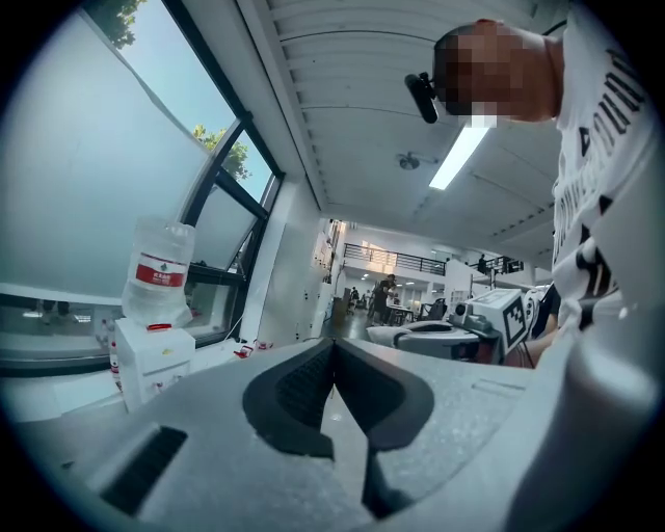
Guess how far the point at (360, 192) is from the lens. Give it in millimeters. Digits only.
2604
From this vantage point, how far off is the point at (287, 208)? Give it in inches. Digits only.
74.2
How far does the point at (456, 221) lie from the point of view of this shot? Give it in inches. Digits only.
101.6
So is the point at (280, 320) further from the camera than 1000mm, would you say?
yes
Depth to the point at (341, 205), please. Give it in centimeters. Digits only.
314.7
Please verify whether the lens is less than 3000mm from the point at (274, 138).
yes
